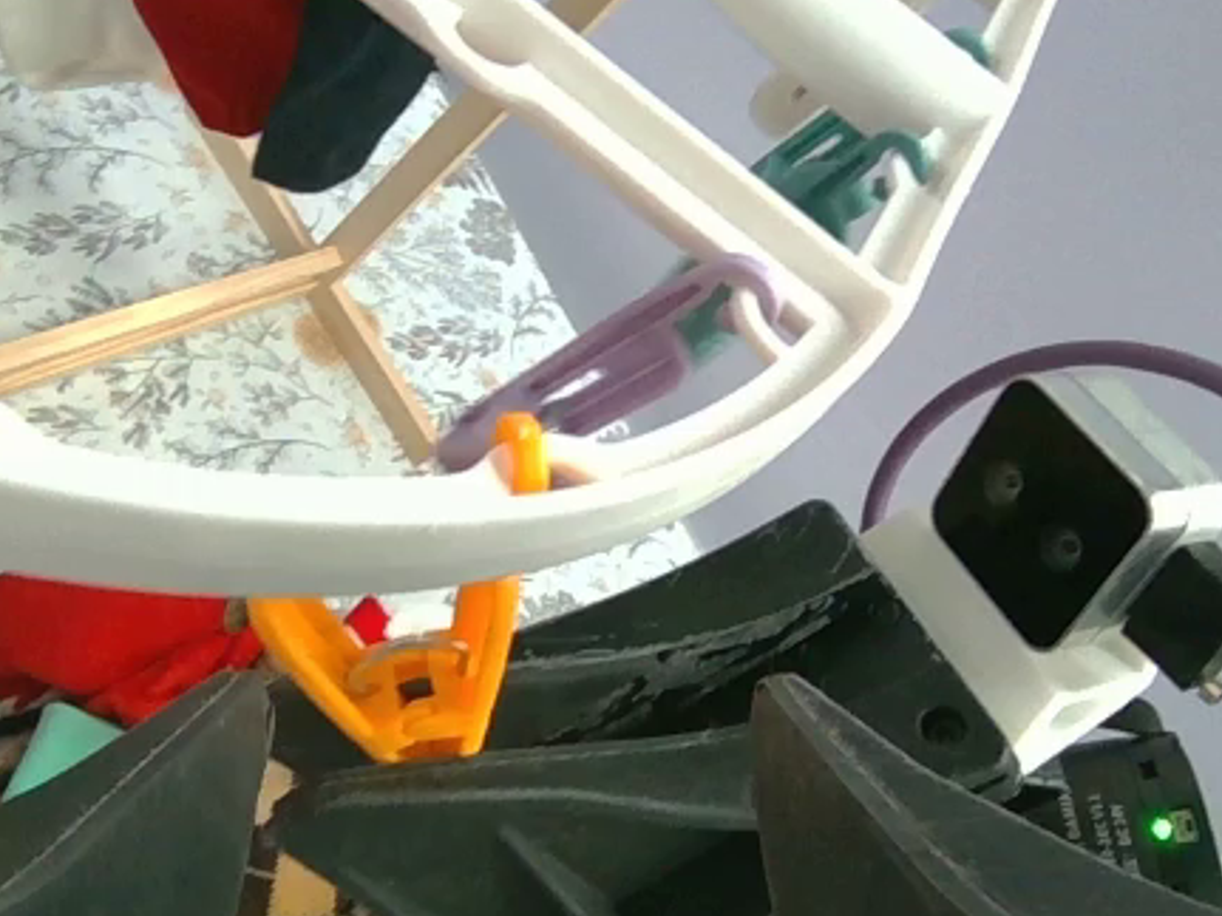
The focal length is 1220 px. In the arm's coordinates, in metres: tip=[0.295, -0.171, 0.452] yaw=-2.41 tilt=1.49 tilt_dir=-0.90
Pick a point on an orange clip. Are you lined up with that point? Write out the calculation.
Orange clip: at (406, 693)
Going straight down, the gripper lands at: (343, 783)
Offset right in the image ≈ 0.007 m
Offset up in the image ≈ 0.015 m
Image right, in the arm's axes = (cos(yaw), sin(yaw)) = (cos(-2.41), sin(-2.41)) = (-0.744, -0.668)
Image up, in the arm's axes = (-sin(yaw), cos(yaw)) = (0.668, -0.744)
Move = offset right * image right + offset up * image up = 0.007 * (-0.744, -0.668) + 0.015 * (0.668, -0.744) = (0.005, -0.016) m
Goal = tip + move = (0.295, -0.171) + (0.005, -0.016) = (0.300, -0.187) m
Distance to move = sqrt(0.005^2 + (-0.016)^2) = 0.017 m
Lined up (within 0.02 m)? 0.017 < 0.02, so yes
